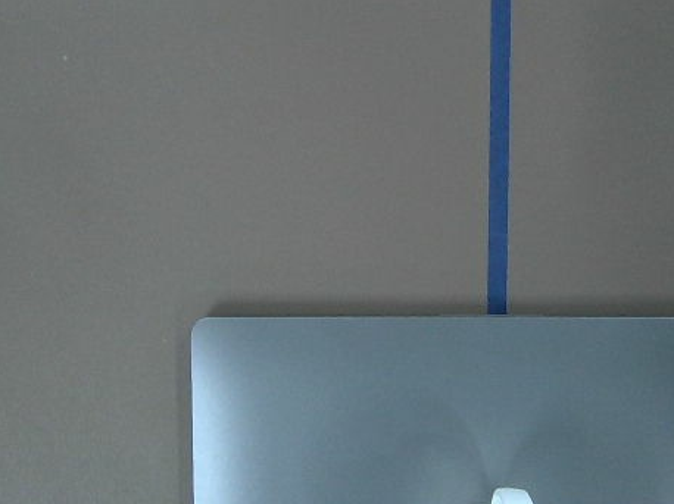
[request] Estimate depth: the spot at pixel (114, 337). In cm, please.
[reply] 36.0 cm
[request] How far from the spot at pixel (480, 369) is the spot at pixel (630, 24)? In cm, please.
[reply] 18.7 cm
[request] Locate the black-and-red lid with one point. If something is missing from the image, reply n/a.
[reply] n/a
[request] Distance of the laptop lid @ (467, 423) from the lens? In cm, please. If something is missing from the image, reply n/a.
[reply] 34.8 cm
